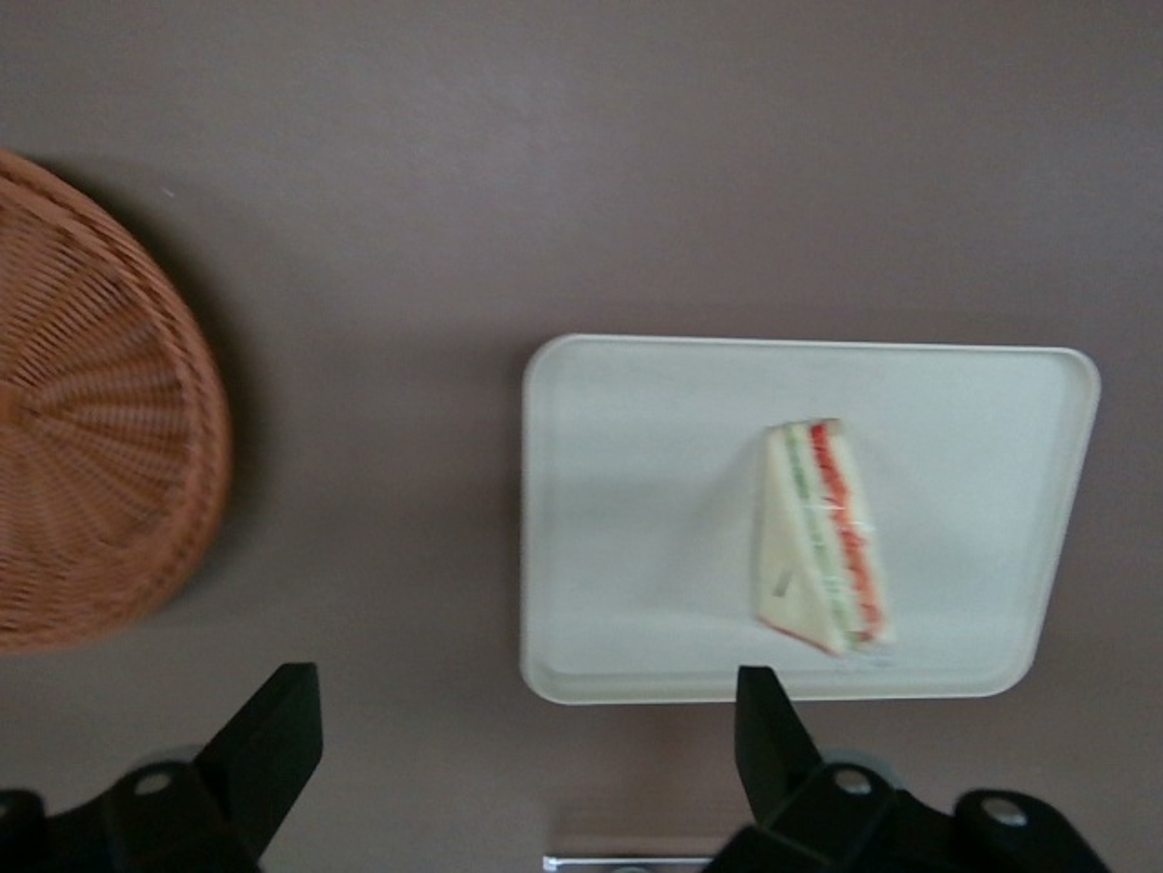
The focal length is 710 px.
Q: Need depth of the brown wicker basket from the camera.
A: 422 millimeters.
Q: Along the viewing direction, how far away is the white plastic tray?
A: 465 millimeters.
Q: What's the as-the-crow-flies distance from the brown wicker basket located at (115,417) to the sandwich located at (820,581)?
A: 431 millimeters.
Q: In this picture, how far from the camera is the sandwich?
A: 408 millimeters.
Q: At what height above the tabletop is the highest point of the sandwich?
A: 101 millimeters.
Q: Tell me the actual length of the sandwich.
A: 144 millimeters.
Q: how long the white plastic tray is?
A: 383 millimeters.
